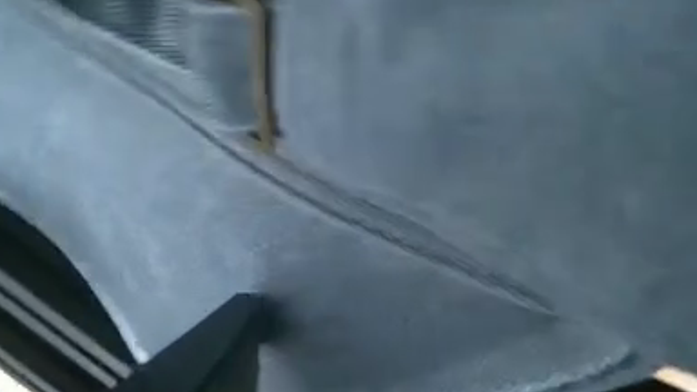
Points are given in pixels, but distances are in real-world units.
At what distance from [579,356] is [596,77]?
0.036 metres

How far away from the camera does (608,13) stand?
0.071 meters

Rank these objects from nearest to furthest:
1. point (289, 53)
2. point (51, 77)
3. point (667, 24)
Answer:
point (667, 24), point (289, 53), point (51, 77)

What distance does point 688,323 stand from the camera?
7.8 centimetres

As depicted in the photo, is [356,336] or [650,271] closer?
[650,271]

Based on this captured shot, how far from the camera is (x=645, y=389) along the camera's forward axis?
0.230ft

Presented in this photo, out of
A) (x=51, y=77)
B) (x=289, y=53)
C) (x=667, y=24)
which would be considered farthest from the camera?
(x=51, y=77)

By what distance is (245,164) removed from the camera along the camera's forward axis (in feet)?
0.333

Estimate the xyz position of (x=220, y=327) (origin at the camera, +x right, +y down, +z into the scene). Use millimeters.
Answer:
(-20, 20, 89)

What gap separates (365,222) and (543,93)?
0.034m

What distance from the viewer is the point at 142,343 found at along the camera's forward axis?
13.4 cm

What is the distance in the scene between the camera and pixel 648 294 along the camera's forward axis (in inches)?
3.11

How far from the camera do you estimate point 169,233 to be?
11.5 centimetres

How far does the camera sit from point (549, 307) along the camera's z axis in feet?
0.281

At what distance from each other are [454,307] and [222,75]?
5.3cm

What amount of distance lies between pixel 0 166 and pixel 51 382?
9.2 cm

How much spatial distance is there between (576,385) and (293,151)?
53 millimetres

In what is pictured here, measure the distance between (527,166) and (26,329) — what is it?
6.49 inches

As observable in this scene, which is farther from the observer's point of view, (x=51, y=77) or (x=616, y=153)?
(x=51, y=77)

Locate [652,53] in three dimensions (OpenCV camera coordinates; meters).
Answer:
(0.035, -0.016, 0.071)

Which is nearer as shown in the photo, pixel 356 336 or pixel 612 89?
pixel 612 89

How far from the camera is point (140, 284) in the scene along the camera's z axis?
0.410 feet

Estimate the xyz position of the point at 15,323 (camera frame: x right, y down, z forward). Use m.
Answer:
(-0.106, 0.041, 0.178)
